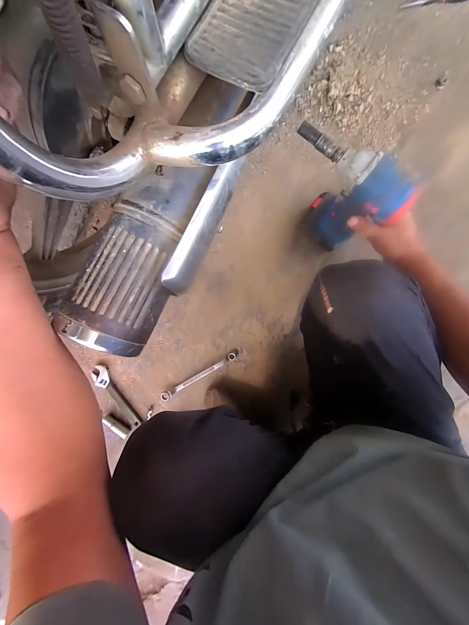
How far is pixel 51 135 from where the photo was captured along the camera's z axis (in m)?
0.251

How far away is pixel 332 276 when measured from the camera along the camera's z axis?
13.62 inches

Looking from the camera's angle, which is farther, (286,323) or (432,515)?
(286,323)

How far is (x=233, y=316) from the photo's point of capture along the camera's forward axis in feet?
2.113

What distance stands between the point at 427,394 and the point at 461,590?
9.25 inches

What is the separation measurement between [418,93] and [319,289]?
66.8cm

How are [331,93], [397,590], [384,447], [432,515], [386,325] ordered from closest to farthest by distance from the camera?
1. [397,590]
2. [432,515]
3. [384,447]
4. [386,325]
5. [331,93]

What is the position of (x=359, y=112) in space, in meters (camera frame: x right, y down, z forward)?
(0.311, -0.499, 0.606)

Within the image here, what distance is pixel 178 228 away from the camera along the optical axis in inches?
9.35

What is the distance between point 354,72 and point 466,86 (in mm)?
285

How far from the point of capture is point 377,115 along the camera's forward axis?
1.996 feet

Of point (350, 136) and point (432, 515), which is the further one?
point (350, 136)

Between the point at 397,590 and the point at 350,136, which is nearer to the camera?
the point at 397,590

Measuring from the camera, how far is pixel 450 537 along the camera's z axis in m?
0.162

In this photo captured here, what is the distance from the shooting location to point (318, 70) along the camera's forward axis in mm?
602

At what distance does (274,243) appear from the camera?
0.619 meters

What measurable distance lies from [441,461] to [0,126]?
38.9 cm

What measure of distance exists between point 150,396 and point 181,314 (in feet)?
0.779

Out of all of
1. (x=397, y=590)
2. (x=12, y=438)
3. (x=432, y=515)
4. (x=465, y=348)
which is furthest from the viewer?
(x=465, y=348)

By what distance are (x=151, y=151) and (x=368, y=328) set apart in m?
0.314

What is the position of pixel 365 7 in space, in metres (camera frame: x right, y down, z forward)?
(0.328, -0.761, 0.605)

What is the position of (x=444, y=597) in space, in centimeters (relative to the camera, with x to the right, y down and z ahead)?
(12.3, 16.7, 14.2)

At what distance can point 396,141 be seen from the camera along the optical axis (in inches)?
24.18
